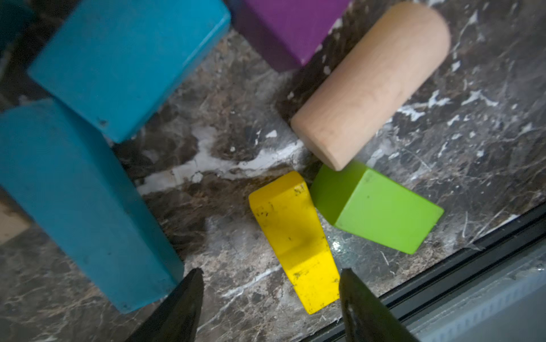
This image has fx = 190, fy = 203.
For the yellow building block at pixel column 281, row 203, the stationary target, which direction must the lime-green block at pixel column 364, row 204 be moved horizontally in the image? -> left
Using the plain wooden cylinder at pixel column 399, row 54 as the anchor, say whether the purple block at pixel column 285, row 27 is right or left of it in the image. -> left
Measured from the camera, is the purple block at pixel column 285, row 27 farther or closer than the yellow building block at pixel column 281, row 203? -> closer
